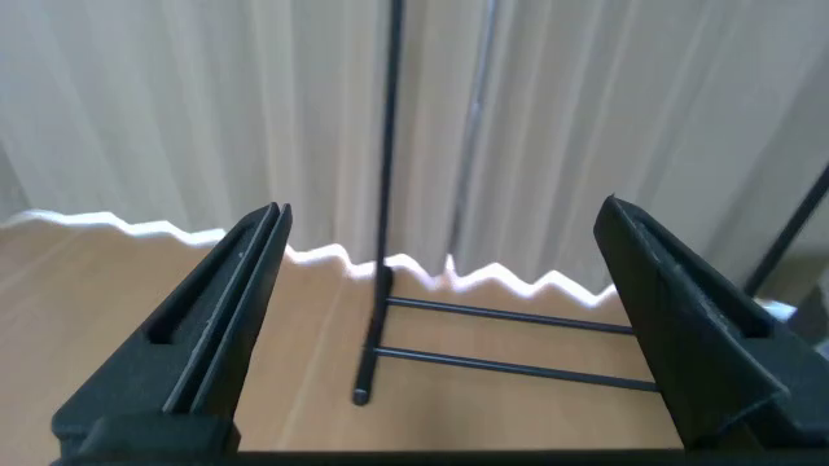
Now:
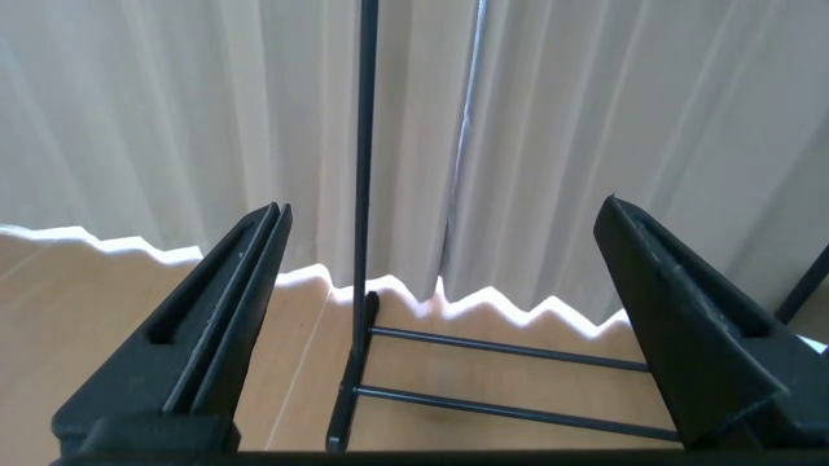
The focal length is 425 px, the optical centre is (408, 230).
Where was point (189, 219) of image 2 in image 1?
[216, 204]
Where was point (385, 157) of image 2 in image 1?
[400, 141]
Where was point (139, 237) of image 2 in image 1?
[166, 221]
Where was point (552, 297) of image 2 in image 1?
[553, 271]
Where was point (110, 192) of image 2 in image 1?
[142, 177]
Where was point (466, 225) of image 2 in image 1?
[474, 203]
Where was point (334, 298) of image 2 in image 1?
[351, 274]
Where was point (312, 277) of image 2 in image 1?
[330, 256]
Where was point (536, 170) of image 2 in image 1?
[538, 151]
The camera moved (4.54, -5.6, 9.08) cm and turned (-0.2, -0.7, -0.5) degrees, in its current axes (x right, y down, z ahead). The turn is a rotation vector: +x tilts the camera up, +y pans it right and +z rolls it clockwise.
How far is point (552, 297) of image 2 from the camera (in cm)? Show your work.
In image 1: (553, 271)
Lens distortion: small
Corrected for the turn = (553, 271) rotated by (0.2, 0.7, 0.5) degrees = (558, 271)
Parallax in y = 271 - 297 = -26 px
Pixels from centre = 271 - 230 = 41 px
Depth = (focal length * move down - pixels from centre * move ahead) / parallax = (425 * (-5.6) - 41 * 9.08) / (-26) = (-2380 - 372.28) / (-26) = -2752.28 / (-26) = 105.9 cm
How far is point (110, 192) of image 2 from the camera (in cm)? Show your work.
In image 1: (142, 177)
Lens distortion: small
Corrected for the turn = (142, 177) rotated by (0.2, 0.7, 0.5) degrees = (150, 174)
Parallax in x = 150 - 110 = 40 px
Pixels from centre = 150 - 408 = -258 px
Depth = (focal length * move right - pixels from centre * move ahead) / parallax = (425 * 4.54 - (-258) * 9.08) / 40 = (1929.5 - (-2342.64)) / 40 = 4272.14 / 40 = 106.8 cm
